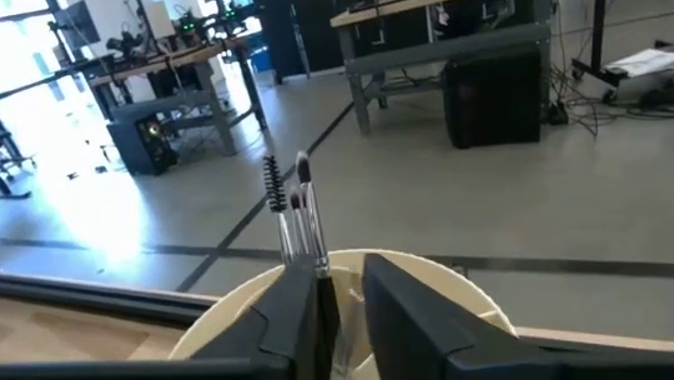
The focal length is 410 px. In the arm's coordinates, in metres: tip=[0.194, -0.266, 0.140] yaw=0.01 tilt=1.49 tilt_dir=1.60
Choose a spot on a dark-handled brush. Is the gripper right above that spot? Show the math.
Dark-handled brush: pixel (327, 300)
Spot straight below the gripper: (375, 369)
Error right in the picture: about -0.011 m
Error up in the picture: about 0.024 m
Picture right, in the arm's axes = (cos(yaw), sin(yaw)) = (cos(0.01), sin(0.01)) = (1.000, 0.010)
Picture up, in the arm's axes = (-sin(yaw), cos(yaw)) = (-0.010, 1.000)
Move = error right * picture right + error up * picture up = -0.011 * (1.000, 0.010) + 0.024 * (-0.010, 1.000) = (-0.011, 0.024) m
New position = tip + move = (0.194, -0.266) + (-0.011, 0.024) = (0.183, -0.242) m
Distance to move = sqrt((-0.011)^2 + 0.024^2) = 0.026 m
Lined up (within 0.02 m)? 0.026 >= 0.02, so no
